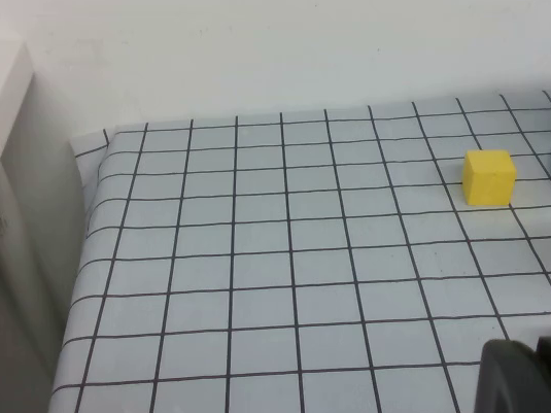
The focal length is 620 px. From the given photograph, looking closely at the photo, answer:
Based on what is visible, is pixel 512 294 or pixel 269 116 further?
pixel 269 116

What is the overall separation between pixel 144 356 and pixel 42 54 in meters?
0.401

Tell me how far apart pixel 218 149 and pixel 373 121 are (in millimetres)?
188

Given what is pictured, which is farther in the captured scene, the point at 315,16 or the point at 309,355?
the point at 315,16

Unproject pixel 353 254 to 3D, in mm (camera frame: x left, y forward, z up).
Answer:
(-70, 557, -43)

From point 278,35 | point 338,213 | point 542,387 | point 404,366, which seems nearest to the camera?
point 542,387

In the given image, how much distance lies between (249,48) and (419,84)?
212 mm

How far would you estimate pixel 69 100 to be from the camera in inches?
29.49

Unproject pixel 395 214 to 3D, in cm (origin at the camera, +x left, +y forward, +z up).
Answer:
(-11.6, 60.2, -0.8)

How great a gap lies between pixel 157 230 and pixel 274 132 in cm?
20.7

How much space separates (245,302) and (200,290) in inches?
1.66

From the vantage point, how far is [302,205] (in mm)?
620

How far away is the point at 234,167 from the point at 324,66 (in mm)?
170

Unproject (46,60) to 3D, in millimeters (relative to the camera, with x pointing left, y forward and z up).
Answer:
(255, 718, 163)

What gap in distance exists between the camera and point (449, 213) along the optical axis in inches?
23.58

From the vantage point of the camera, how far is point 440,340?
1.559ft

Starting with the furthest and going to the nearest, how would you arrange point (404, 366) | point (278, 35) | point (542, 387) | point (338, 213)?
point (278, 35)
point (338, 213)
point (404, 366)
point (542, 387)

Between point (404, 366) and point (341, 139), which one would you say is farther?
point (341, 139)

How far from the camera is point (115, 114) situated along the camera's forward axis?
762 mm

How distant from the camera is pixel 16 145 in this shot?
2.579ft

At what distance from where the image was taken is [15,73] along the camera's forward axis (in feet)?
2.173

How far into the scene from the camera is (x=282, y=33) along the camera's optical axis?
0.711 m

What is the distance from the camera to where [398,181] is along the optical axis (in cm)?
64.5
